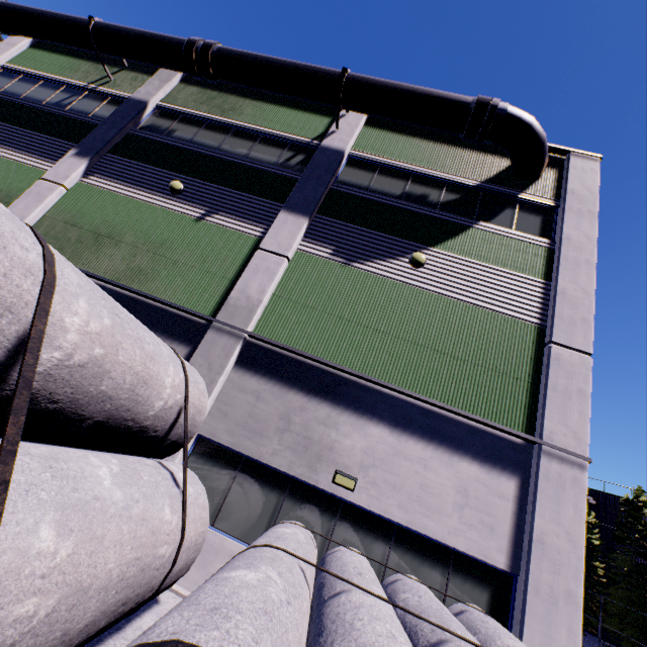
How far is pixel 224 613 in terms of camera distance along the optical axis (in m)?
1.86

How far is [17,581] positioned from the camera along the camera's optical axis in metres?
2.20

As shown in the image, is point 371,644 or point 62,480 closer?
point 371,644

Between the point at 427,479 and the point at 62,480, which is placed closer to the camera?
the point at 62,480

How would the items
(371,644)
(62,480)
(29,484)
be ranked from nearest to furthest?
(371,644), (29,484), (62,480)

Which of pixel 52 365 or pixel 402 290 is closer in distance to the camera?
pixel 52 365

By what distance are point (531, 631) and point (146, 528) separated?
6.60 m

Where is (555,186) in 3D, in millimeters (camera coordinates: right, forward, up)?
(7525, 10492, 4443)

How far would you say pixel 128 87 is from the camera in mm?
13227

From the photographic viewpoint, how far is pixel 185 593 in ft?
19.3

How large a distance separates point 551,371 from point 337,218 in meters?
7.00

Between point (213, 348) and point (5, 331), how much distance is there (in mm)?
5440

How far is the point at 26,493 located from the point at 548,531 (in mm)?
8020

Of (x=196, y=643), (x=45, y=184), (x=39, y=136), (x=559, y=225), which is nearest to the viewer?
(x=196, y=643)

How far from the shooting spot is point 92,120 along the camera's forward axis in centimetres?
1229

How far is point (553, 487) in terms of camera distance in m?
6.52

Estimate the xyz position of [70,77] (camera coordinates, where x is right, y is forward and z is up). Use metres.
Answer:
(-10.65, 13.60, 10.35)

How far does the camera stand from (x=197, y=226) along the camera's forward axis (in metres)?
9.91

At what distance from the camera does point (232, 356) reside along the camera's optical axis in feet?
25.7

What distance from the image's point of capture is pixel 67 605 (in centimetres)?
265

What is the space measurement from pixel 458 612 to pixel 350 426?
3.51 m

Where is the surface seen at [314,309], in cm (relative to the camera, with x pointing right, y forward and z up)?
(-23, 860, 36)

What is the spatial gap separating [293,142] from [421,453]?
10964 mm
